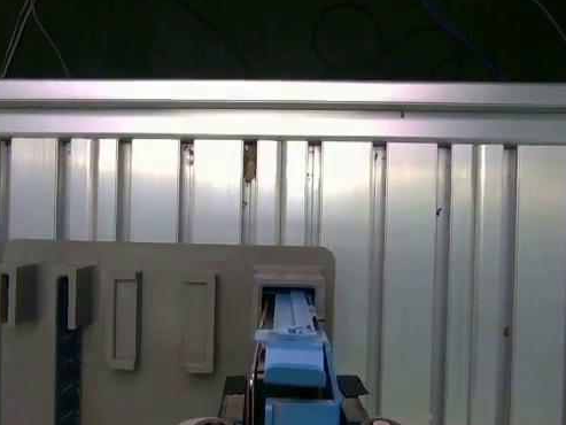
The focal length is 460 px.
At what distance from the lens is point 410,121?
286 mm

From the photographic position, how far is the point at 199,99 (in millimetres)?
284

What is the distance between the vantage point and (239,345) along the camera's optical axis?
27.3 cm

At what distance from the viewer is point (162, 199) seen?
28.5 cm

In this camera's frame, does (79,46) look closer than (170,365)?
No

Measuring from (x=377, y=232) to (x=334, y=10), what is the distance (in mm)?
985

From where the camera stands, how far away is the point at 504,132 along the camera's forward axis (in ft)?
0.933

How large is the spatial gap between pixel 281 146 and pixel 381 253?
9.1cm

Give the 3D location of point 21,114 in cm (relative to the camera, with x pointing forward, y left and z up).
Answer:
(28.5, 16.9, 6.3)

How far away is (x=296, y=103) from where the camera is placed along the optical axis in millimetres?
285

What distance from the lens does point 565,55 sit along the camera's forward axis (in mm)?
1131

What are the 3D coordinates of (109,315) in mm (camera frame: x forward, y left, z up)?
(266, 103, -61)

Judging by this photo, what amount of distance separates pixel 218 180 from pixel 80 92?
10.5 centimetres

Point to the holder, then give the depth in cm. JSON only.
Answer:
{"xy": [161, 285], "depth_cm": 27.4}

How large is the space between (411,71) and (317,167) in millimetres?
945

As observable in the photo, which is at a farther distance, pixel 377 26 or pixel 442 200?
pixel 377 26

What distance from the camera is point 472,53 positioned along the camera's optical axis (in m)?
1.130

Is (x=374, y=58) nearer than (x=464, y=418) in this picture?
No
